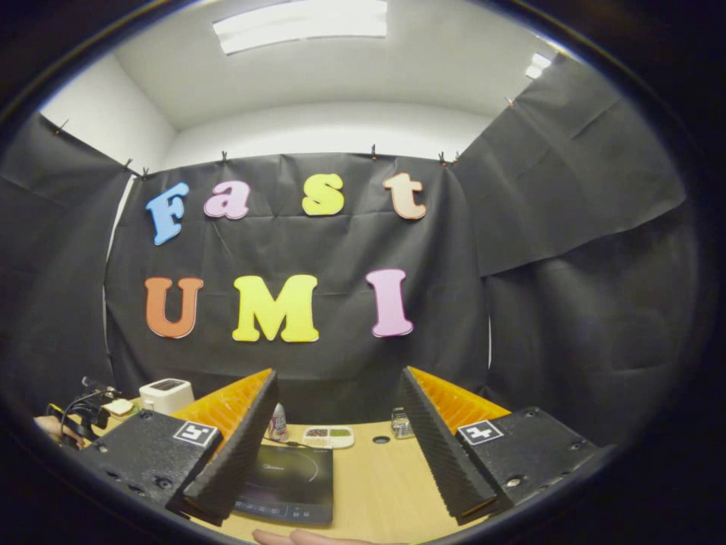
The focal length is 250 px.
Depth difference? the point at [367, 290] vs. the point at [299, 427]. 13.3in
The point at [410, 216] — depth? 44.7in
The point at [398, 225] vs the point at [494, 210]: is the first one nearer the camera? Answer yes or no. no
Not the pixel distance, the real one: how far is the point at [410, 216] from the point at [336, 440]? 43.0in
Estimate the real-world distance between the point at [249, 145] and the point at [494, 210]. 81.6in
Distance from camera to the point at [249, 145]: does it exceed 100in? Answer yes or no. no
